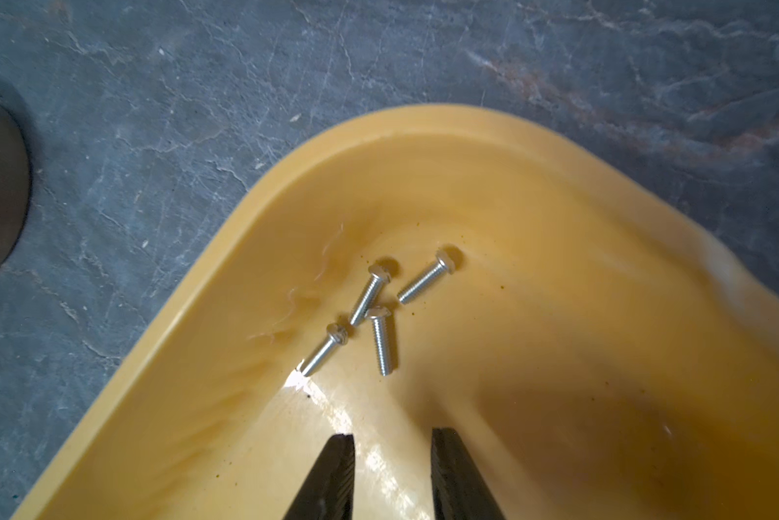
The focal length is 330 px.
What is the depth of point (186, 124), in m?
0.15
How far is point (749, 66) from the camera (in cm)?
10.9
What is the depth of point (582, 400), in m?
0.11
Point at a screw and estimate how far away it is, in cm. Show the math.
Location: (444, 265)
Opposite edges: (407, 303), (449, 257)
Span in the image = √((449 − 407)² + (303 − 257)²) = 62 px
Real span ≈ 2.3 cm
Distance = focal length × real span ÷ span in the image = 330 × 2.3 ÷ 62 = 12.2 cm
